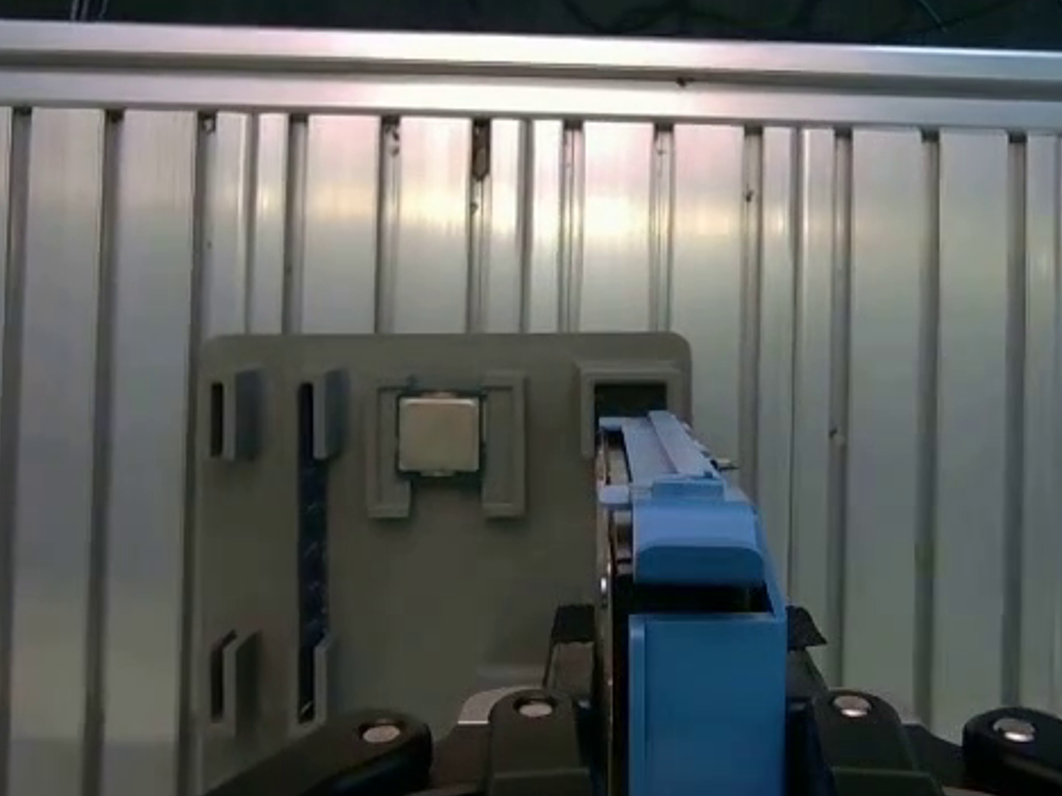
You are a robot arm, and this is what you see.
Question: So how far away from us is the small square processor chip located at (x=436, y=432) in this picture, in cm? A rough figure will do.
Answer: 37 cm, roughly.

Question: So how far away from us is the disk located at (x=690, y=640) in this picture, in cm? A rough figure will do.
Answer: 12 cm, roughly.

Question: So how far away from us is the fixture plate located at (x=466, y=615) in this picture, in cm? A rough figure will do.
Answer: 38 cm, roughly.

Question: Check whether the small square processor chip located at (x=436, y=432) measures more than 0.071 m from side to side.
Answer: no

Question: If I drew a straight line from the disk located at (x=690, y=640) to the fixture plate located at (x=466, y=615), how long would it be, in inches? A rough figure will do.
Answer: Somewhere around 11 in.

